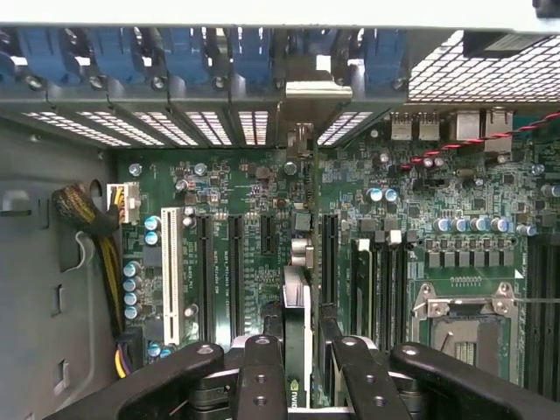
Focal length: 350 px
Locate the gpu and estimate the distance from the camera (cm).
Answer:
297,342, 13 centimeters
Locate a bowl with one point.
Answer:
no bowl visible
